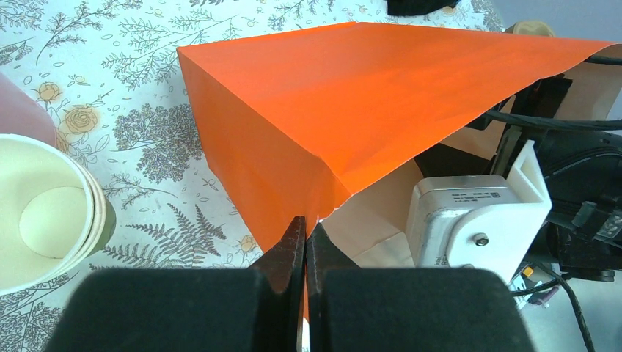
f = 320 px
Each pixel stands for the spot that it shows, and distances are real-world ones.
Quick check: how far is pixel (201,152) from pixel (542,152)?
about 12.2 in
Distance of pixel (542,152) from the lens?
about 6.5 in
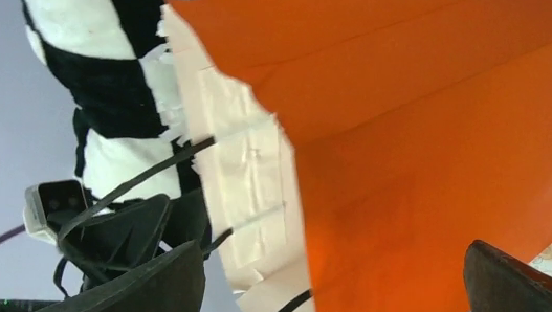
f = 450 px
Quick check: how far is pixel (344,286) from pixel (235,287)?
about 6.4 in
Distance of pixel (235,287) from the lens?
about 12.9 in
